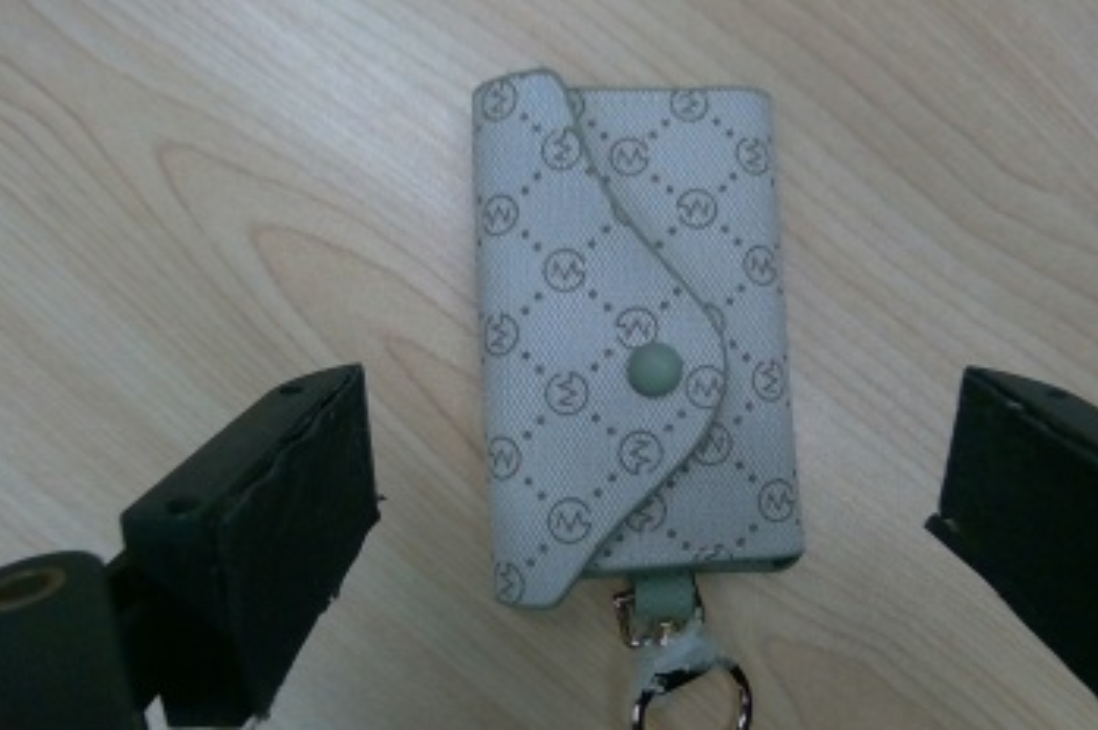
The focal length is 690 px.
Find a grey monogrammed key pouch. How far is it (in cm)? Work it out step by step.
Location: (640, 457)
Edges: (615, 89), (649, 569)
Size in pixels = √((649 - 615)² + (569 - 89)²) = 481 px
Actual size ≈ 10.0 cm
Distance from the camera = focal length · actual size / size in pixels = 690 · 10.0 / 481 = 14.3 cm
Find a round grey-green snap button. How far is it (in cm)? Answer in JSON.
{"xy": [655, 363], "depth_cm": 13.1}
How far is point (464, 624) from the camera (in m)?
0.150
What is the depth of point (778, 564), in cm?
14.3
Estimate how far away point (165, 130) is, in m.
0.153
